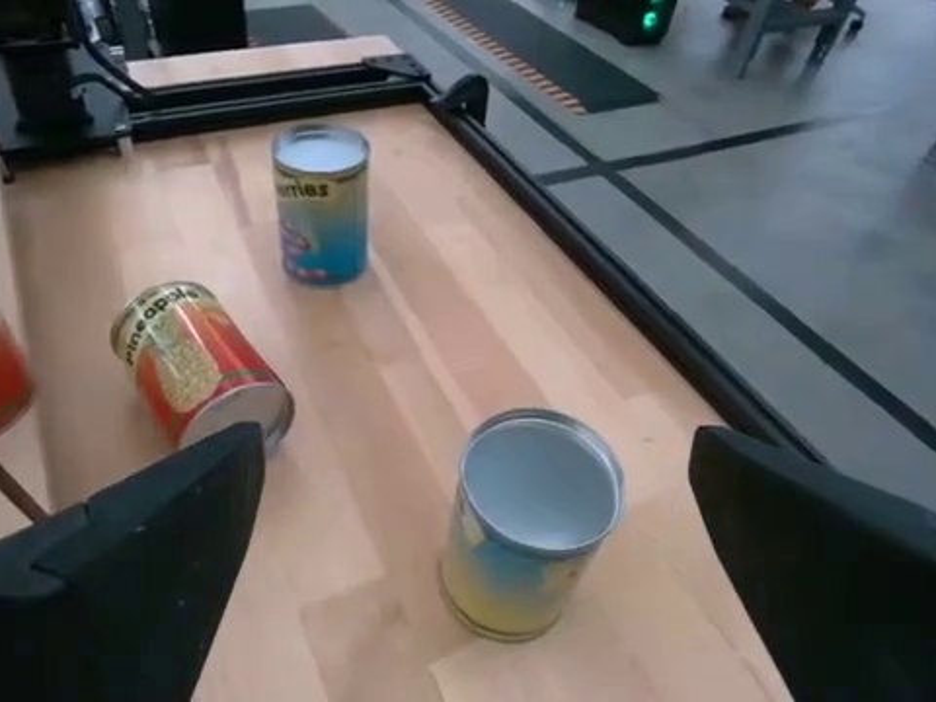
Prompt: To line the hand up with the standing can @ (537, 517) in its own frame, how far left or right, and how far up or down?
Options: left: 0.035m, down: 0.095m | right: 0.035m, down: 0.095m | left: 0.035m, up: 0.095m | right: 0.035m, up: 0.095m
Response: right: 0.035m, down: 0.095m

